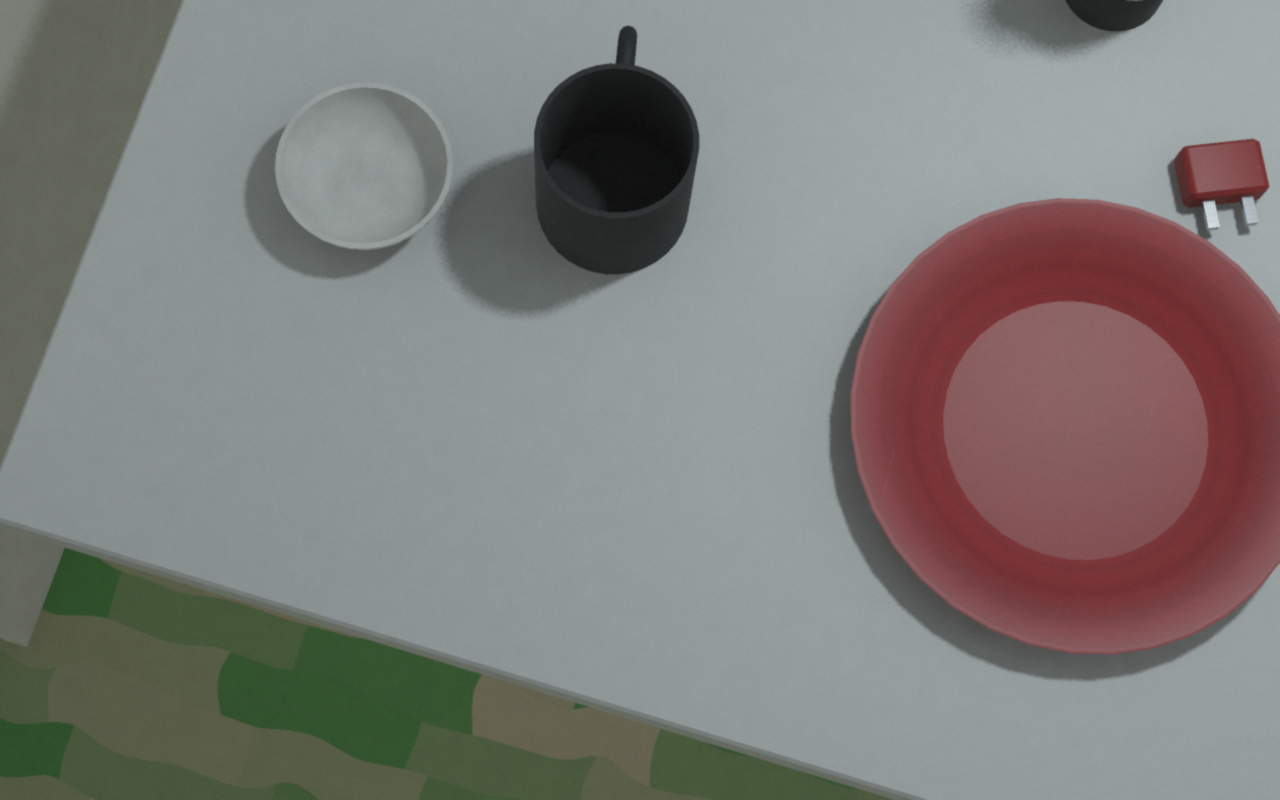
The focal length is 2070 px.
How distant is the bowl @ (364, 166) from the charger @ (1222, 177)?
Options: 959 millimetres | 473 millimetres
473 millimetres
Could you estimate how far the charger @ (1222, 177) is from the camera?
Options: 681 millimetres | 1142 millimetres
1142 millimetres
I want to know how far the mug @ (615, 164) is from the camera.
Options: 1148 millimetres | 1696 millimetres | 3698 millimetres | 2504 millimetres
1148 millimetres
